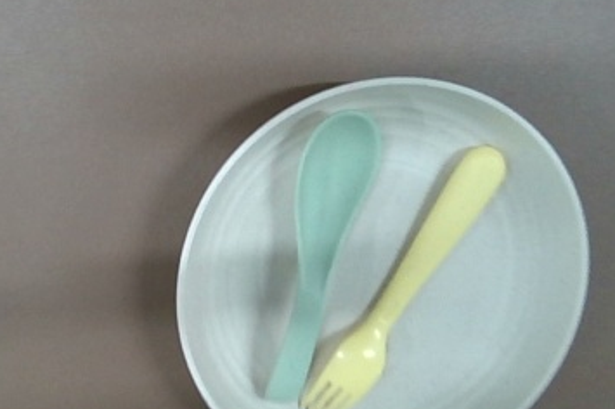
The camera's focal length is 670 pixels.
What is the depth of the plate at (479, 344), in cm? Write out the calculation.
Real span ~ 19.8 cm
Edge pixels: (177, 280), (586, 280)
Span in pixels = 586 - 177 = 409 px
Depth = focal length * real span / span in pixels = 670 * 19.8 / 409 = 32.4 cm
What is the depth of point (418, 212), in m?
0.333
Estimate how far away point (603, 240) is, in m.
0.350
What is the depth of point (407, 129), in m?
0.320
